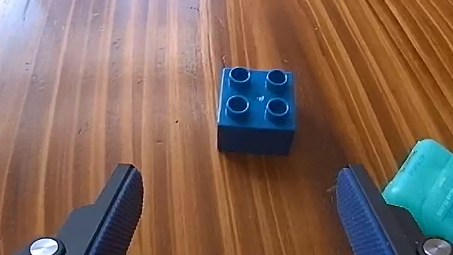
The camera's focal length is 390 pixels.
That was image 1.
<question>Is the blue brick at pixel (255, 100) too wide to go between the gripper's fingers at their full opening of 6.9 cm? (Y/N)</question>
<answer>N</answer>
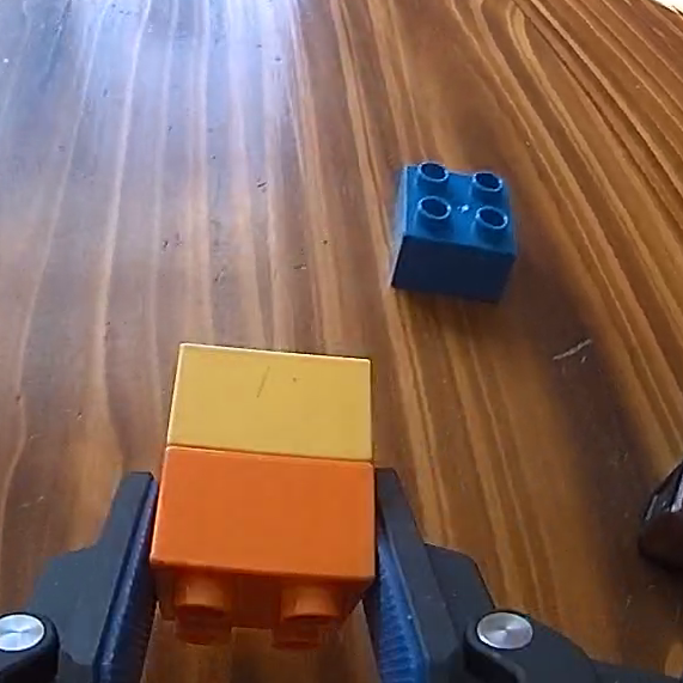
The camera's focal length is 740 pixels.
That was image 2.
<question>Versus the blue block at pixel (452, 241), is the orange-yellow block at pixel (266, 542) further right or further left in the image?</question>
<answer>Left</answer>
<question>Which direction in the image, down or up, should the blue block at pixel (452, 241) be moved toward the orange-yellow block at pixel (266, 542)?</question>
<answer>Down</answer>
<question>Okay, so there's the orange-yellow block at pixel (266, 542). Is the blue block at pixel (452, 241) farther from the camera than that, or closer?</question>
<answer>Farther</answer>
